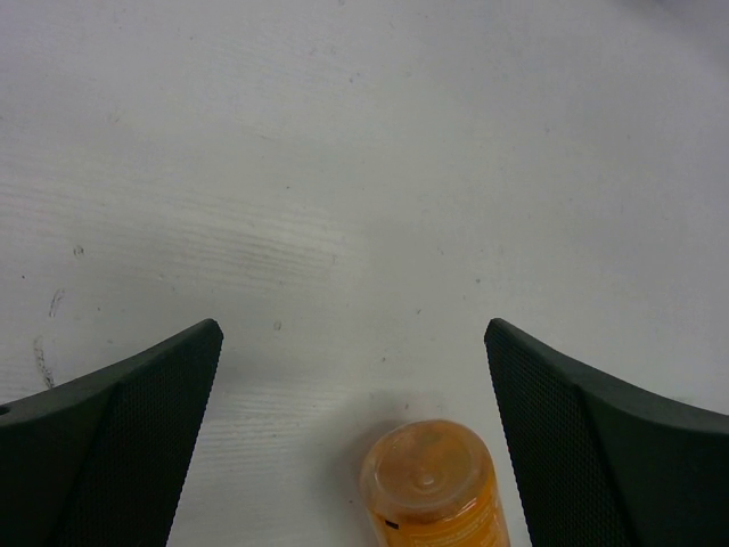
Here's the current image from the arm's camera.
**Could you tell me how far to the left or right the orange bottle is from the fingers?
A. left: 3 cm
B. right: 3 cm**
B

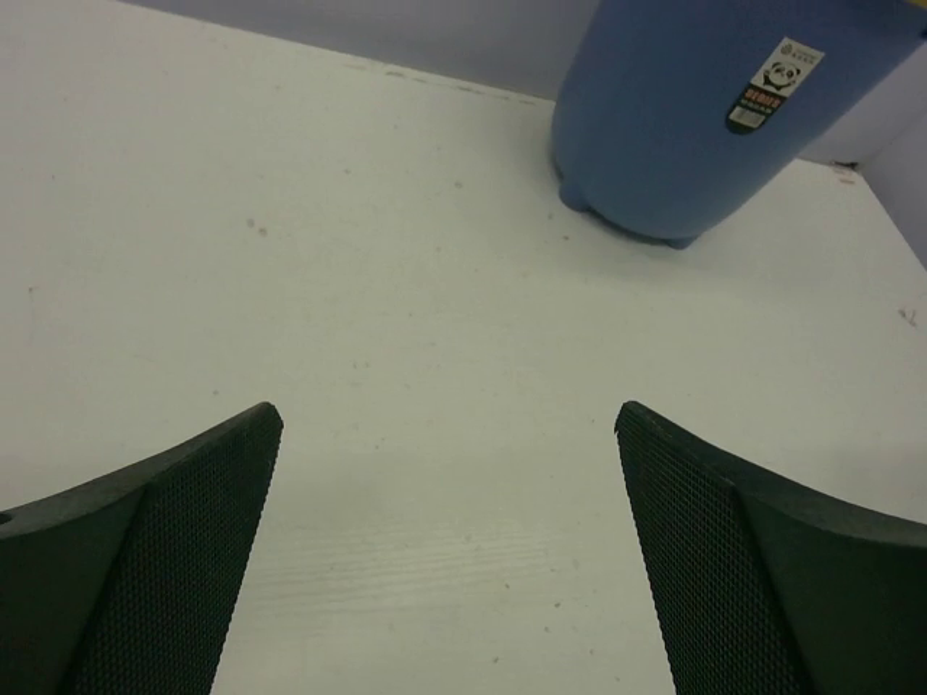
**Could you tell me how far to the left or right the blue bin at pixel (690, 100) is from the fingers?
A. right: 17 cm
B. left: 17 cm**
A

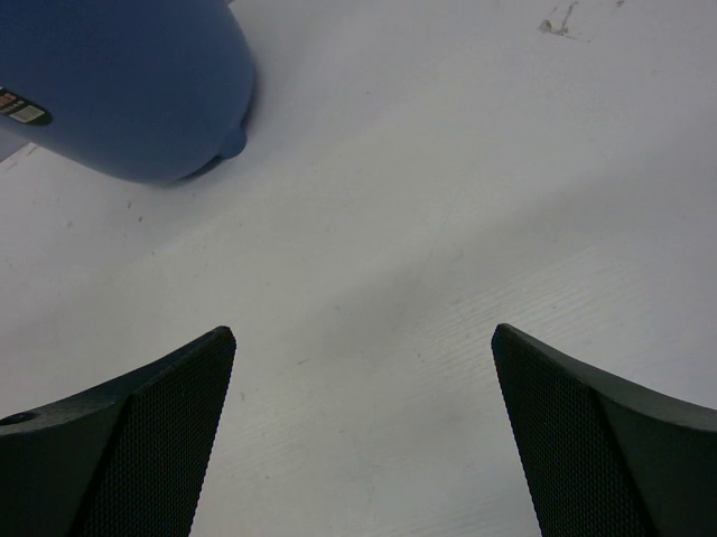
**Could you tell me how far to the left or right the blue bin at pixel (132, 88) is from the fingers?
A. right: 17 cm
B. left: 17 cm**
B

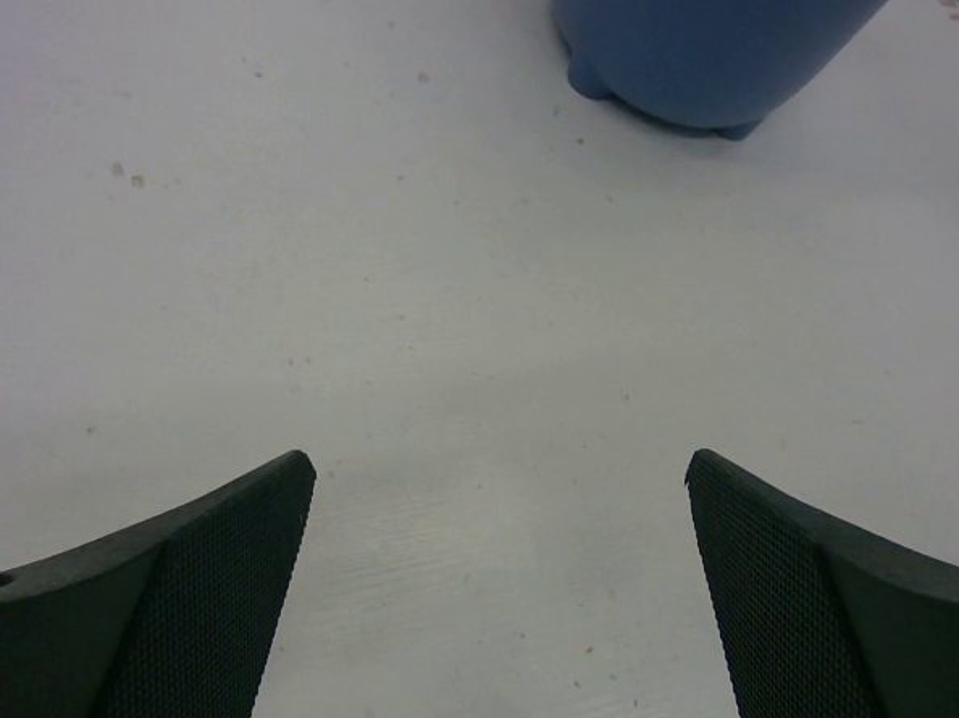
**Could you tell me how far to the left or right the blue bin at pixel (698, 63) is from the fingers?
A. right: 11 cm
B. left: 11 cm**
A

